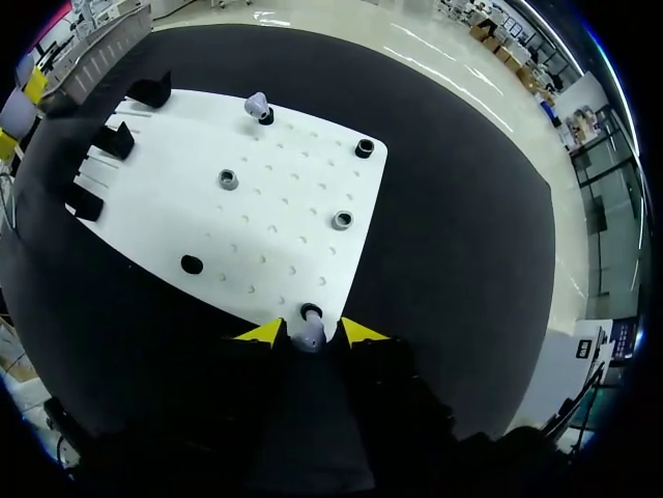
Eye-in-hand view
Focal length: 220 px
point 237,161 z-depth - 14.3 centimeters
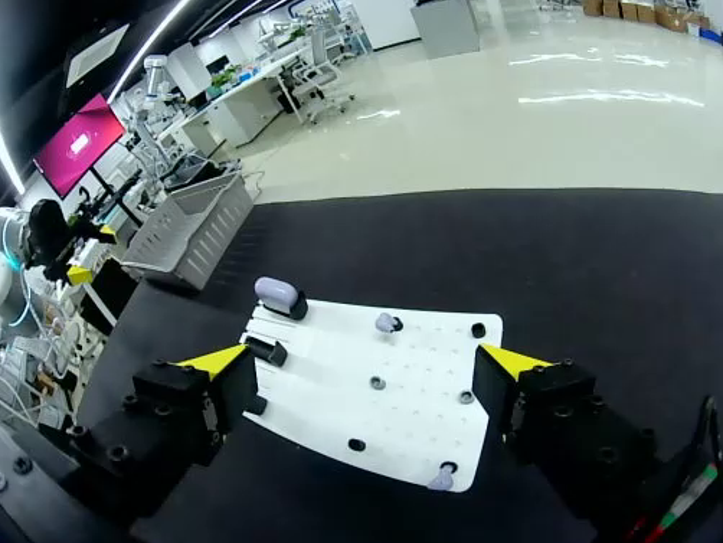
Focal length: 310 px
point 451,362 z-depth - 25.0 centimeters
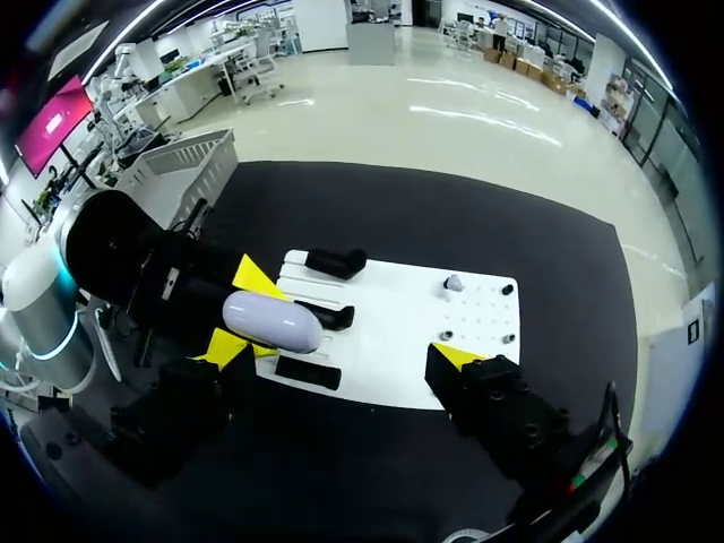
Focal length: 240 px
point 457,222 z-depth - 30.2 centimeters
